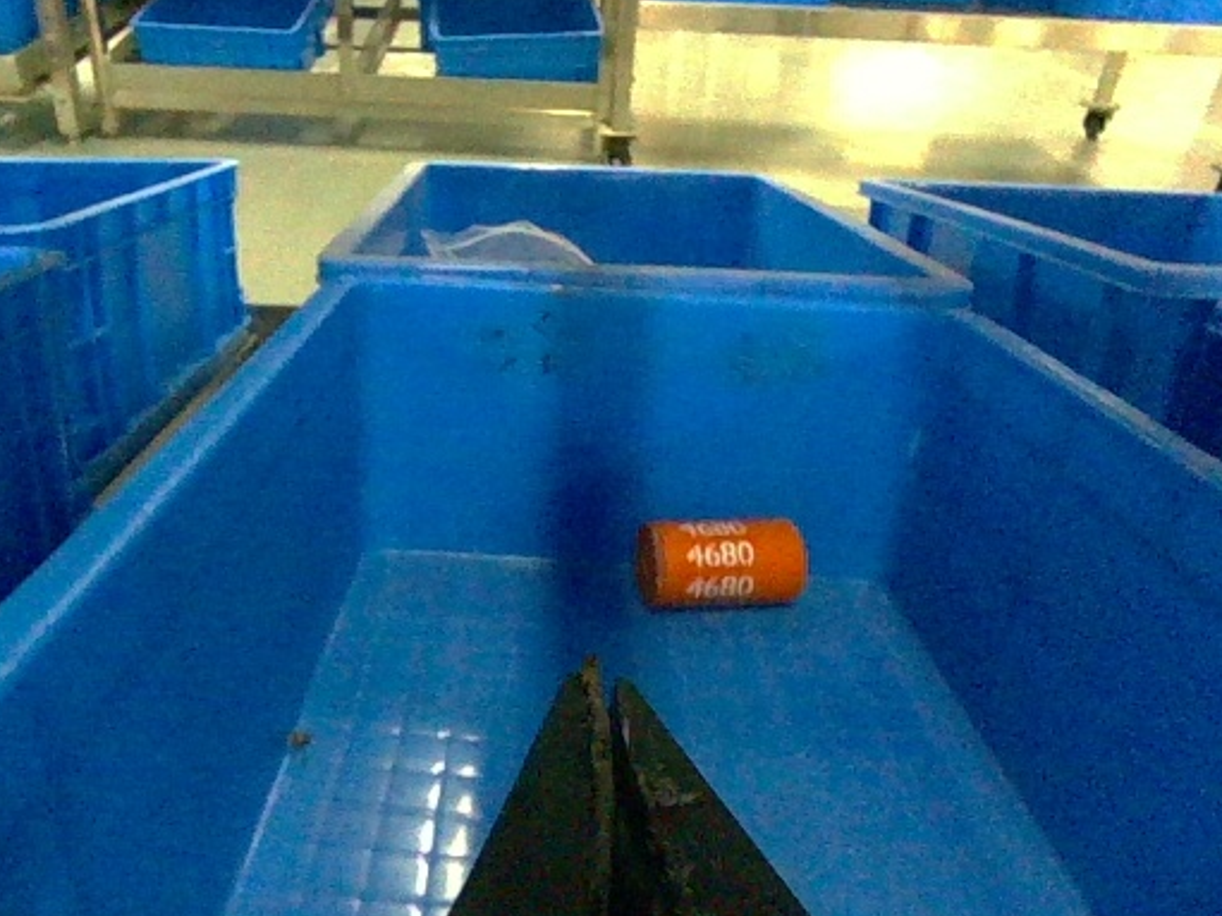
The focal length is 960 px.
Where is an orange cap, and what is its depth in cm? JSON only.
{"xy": [725, 565], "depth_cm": 48.3}
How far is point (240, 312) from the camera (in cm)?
93.4
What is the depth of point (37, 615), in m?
0.196
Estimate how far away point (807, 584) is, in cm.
51.2
